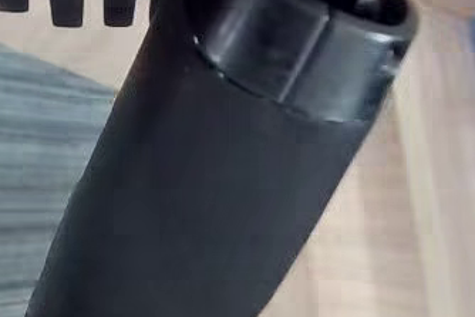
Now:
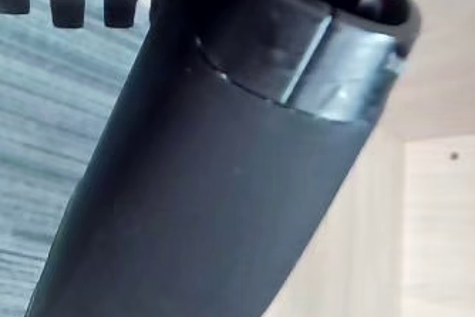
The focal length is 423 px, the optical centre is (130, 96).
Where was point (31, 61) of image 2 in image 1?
out of view
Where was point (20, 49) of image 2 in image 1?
out of view
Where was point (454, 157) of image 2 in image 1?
hidden
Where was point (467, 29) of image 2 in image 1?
hidden
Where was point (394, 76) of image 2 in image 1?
on the gripper
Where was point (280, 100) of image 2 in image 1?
moved
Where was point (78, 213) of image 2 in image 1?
on the gripper
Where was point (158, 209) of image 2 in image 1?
moved
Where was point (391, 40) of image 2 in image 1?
on the gripper
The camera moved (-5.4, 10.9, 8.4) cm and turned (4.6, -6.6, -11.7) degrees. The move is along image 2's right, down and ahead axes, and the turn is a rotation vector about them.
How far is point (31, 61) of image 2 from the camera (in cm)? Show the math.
Match in image 1: out of view, so can't triangulate
Depth by eye ≈ 53.6 cm
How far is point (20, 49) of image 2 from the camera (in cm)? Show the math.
Match in image 1: out of view, so can't triangulate
Depth by eye ≈ 53.4 cm
